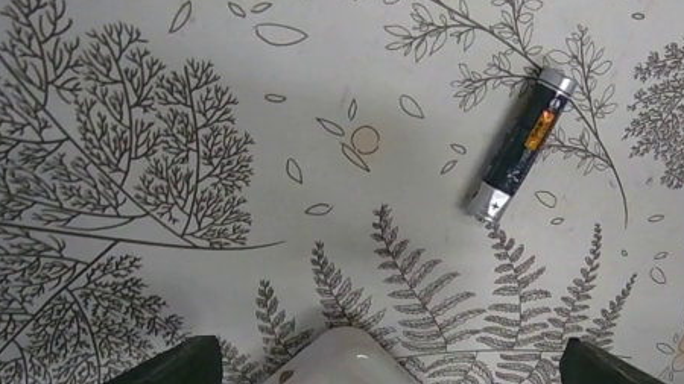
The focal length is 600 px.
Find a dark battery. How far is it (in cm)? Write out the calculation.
Position in the image: (549, 96)
Edge pixels: (480, 217), (562, 73)
Size in pixels = sqrt((562 - 480)^2 + (217 - 73)^2) = 166 px
True size ≈ 4.1 cm
Distance from the camera = focal length * true size / size in pixels = 600 * 4.1 / 166 = 14.8 cm
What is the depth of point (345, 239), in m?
0.161
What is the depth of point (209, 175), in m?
0.142
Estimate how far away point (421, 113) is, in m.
0.151
